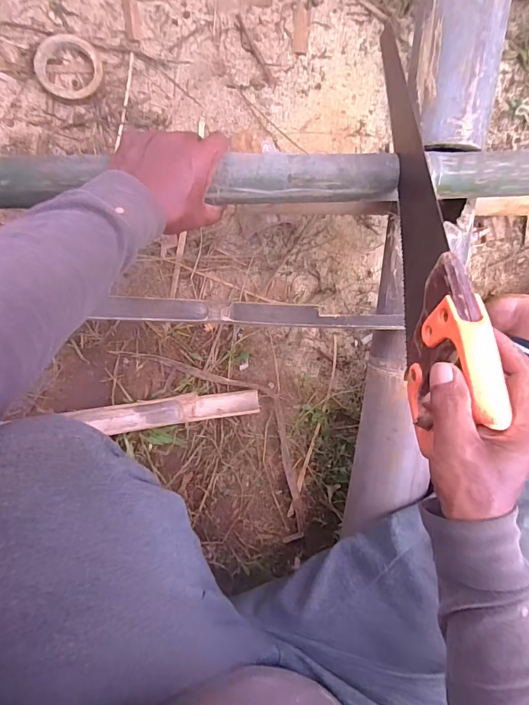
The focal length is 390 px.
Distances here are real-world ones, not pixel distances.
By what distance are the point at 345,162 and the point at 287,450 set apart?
0.387 m

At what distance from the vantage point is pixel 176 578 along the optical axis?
0.249 meters

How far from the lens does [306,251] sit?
23.32 inches

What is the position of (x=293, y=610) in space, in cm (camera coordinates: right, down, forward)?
(3.1, 28.0, 42.7)

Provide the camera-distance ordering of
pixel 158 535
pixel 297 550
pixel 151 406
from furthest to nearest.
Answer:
pixel 297 550, pixel 151 406, pixel 158 535

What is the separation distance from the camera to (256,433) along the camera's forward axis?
0.578m

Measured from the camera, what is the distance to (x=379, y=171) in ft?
1.341

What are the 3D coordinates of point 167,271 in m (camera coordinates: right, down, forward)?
(-0.138, -0.115, 0.561)

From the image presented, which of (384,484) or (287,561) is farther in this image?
(287,561)

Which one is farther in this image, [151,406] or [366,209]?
[151,406]

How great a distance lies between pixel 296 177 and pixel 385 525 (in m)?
0.412

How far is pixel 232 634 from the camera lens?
0.352 m

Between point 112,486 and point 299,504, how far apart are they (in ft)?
1.406

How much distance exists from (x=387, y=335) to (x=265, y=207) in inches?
8.66

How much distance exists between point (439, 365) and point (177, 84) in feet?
1.779

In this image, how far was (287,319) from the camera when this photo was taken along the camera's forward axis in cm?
45.6

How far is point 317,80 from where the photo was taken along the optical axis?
60.3cm

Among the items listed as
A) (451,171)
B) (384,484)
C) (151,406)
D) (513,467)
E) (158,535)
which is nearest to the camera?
(158,535)

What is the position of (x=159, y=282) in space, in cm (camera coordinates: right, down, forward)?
(-14.9, -9.9, 56.0)

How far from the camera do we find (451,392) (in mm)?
278

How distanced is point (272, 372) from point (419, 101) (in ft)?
1.231

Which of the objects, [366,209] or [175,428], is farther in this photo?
[175,428]

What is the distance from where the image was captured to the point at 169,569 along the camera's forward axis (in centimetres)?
24.3
